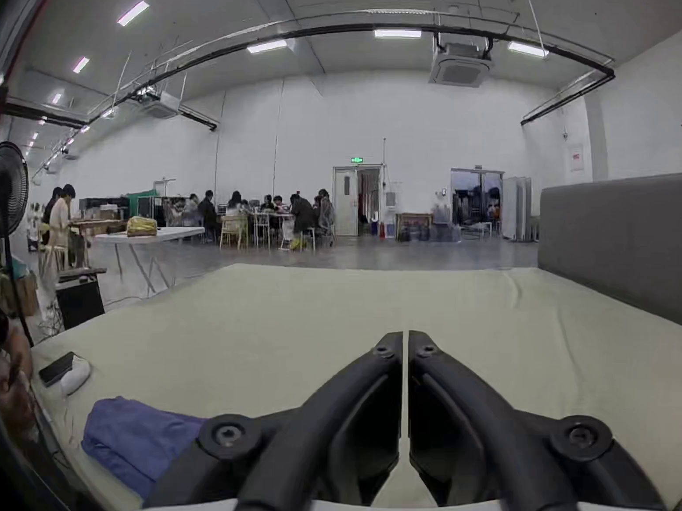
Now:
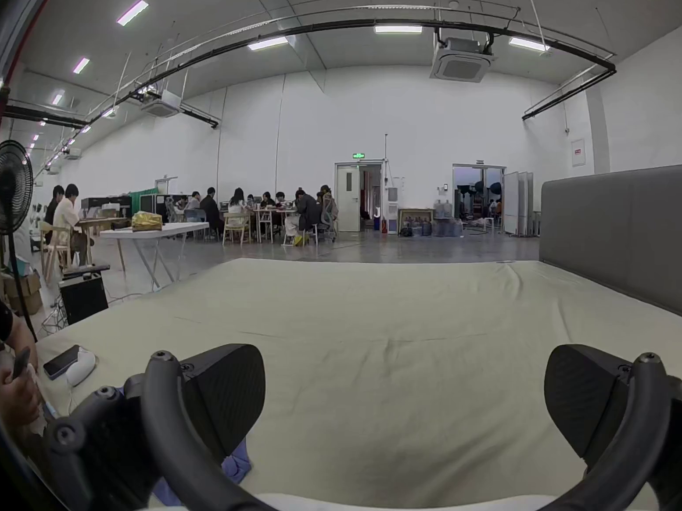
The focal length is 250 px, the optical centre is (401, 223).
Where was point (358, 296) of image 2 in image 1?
[356, 304]
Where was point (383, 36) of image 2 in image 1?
[382, 40]
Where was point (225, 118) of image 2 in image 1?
[223, 121]
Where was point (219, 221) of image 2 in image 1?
[216, 224]
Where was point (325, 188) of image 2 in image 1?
[323, 192]
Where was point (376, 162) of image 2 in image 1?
[374, 166]
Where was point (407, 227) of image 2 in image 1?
[405, 232]
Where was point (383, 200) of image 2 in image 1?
[381, 204]
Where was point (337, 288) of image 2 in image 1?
[335, 296]
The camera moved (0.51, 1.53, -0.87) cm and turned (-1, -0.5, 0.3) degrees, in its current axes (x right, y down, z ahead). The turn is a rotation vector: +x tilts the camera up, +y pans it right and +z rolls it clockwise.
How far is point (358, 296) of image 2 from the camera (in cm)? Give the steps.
Same point in image 1: (356, 304)
Lens distortion: small
Without the rotation = (356, 304) rotated by (1, 0.5, -0.3) degrees = (359, 299)
Disparity in y = 299 - 296 = 3 px, too small to triangulate
Estimated depth ≈ 91.4 cm
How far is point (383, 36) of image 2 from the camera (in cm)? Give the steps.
Same point in image 1: (382, 40)
Lens distortion: too large to triangulate
Estimated depth ≈ 538.0 cm
